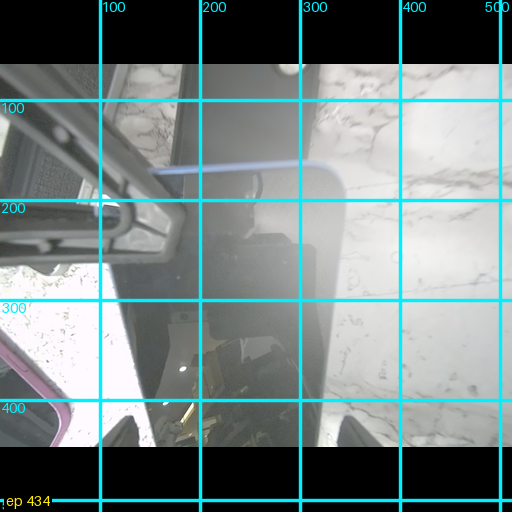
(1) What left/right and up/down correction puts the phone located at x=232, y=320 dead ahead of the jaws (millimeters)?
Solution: Left: 2 mm; up: 35 mm.
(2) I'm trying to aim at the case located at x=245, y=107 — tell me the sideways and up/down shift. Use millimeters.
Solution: Right: 5 mm; up: 102 mm.
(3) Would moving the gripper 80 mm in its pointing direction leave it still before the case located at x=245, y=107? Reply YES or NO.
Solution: YES.
